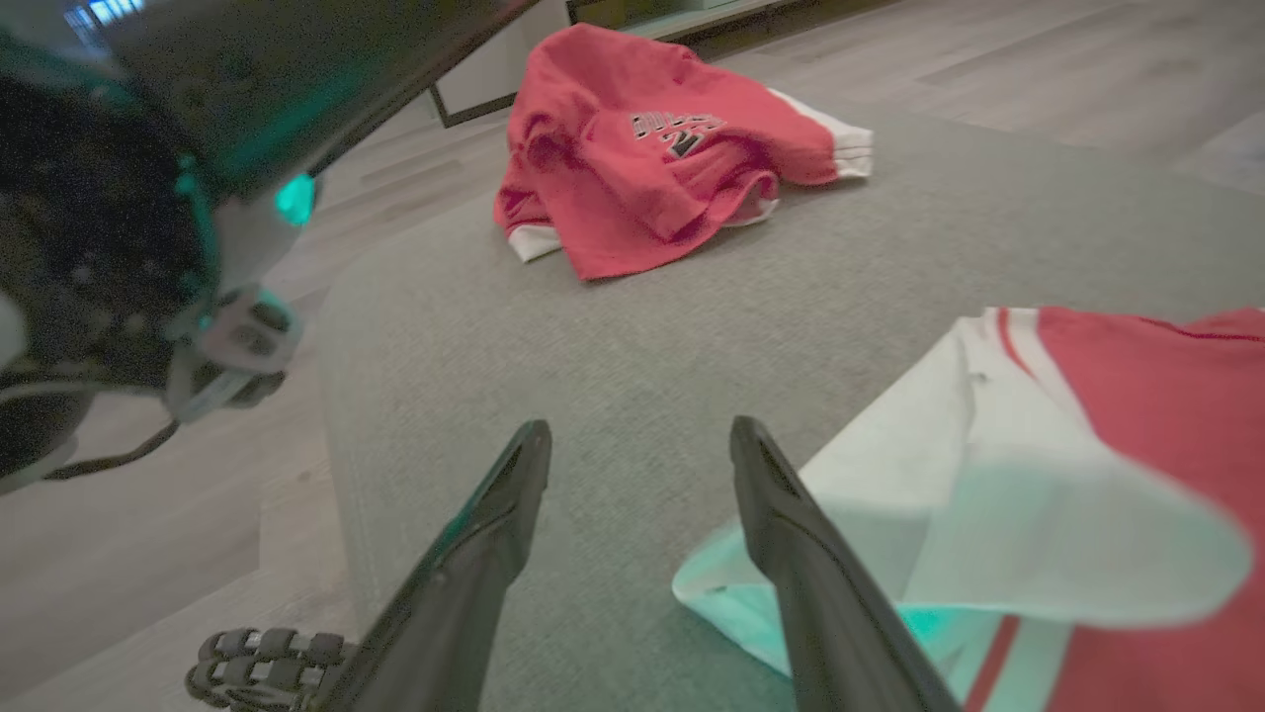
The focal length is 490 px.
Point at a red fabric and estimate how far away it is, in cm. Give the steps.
Pixel: (634, 204)
Edge pixels: (507, 134), (775, 194)
Apparent size = √((775 − 507)² + (194 − 134)²) = 275 px
Physical size ≈ 15.3 cm
Distance = focal length × physical size / apparent size = 490 × 15.3 / 275 = 27.3 cm
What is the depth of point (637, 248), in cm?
26.9
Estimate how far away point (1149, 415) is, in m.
0.135
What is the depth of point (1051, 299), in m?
0.198
